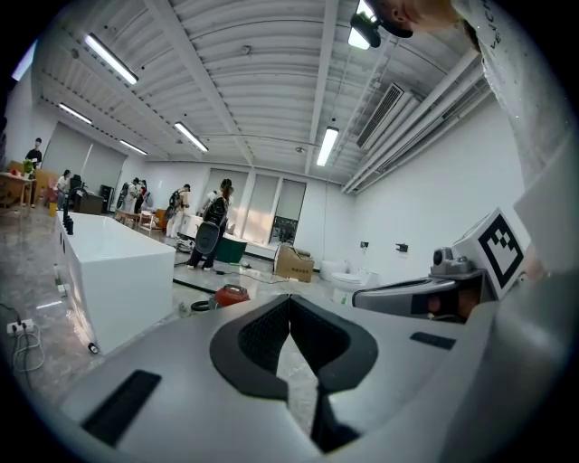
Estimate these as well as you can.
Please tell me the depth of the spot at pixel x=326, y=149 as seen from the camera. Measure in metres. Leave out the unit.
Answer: 2.327
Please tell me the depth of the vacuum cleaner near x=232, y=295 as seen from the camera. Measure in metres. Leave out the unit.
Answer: 0.787
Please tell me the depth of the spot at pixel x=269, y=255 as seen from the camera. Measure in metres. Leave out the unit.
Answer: 3.975
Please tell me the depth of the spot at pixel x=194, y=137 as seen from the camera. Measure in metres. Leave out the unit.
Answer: 2.499
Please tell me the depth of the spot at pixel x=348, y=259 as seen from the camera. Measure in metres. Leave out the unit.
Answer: 3.430
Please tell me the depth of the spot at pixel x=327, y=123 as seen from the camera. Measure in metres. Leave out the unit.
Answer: 2.016
